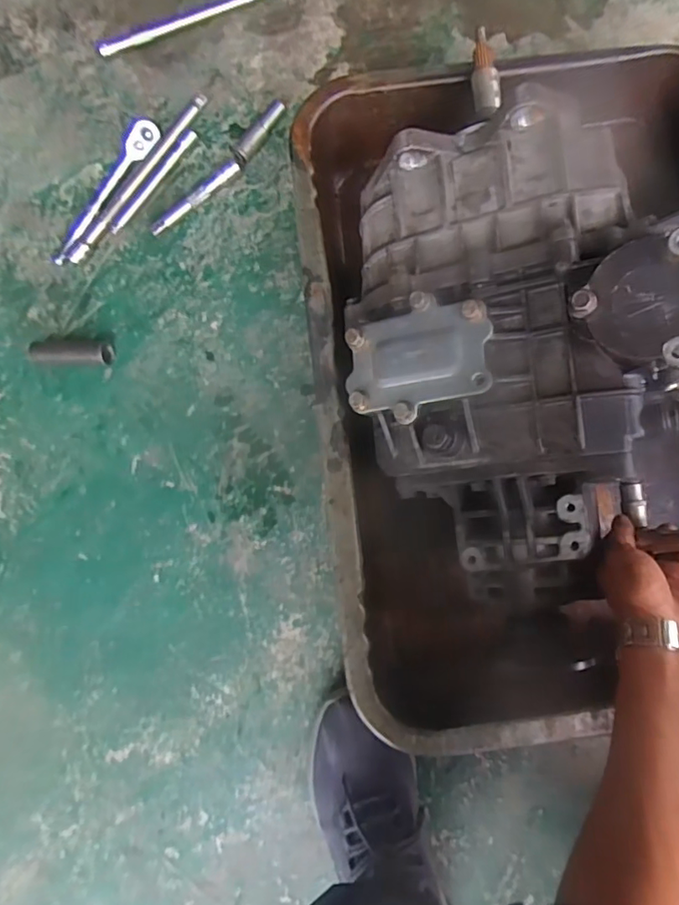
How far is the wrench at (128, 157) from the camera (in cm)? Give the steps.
Edge pixels: (156, 124), (52, 260)
Real size across the line of sight ≈ 19.9 cm
Apparent size = √((156 − 52)² + (260 − 124)²) = 171 px
Focal length ≈ 550 px
Distance = focal length × real size / apparent size = 550 × 19.9 / 171 = 64.0 cm
